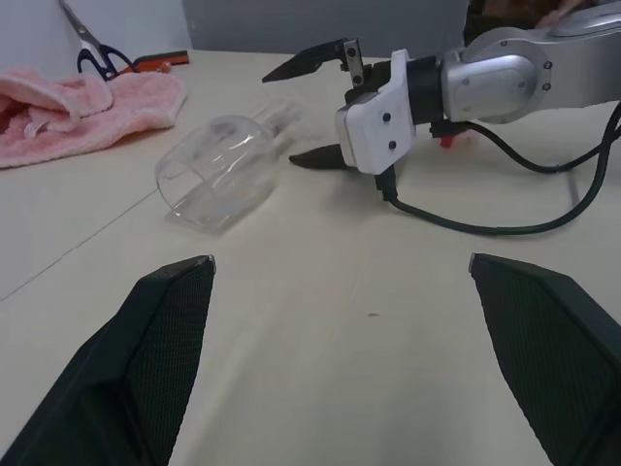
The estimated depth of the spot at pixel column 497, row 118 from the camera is 0.267m.
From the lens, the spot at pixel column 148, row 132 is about 0.445m away.
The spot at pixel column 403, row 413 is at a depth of 0.165m.
